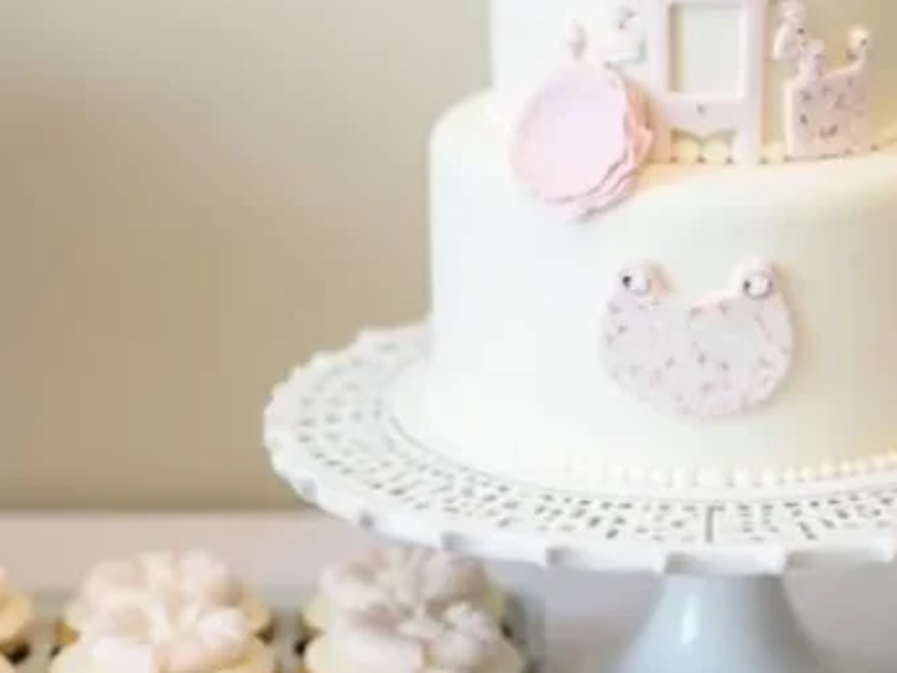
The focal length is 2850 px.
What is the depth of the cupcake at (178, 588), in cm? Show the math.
Endpoints: (59, 618), (270, 610)
Real span ~ 9.6 cm
Apparent span = sqrt((270 - 59)**2 + (618 - 610)**2) = 211 px
Distance = focal length * real span / apparent span = 2850 * 9.6 / 211 = 129.7 cm
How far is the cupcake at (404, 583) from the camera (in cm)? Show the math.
Endpoints: (303, 608), (504, 595)
Real span ~ 9.1 cm
Apparent span = sqrt((504 - 303)**2 + (608 - 595)**2) = 201 px
Distance = focal length * real span / apparent span = 2850 * 9.1 / 201 = 129.0 cm
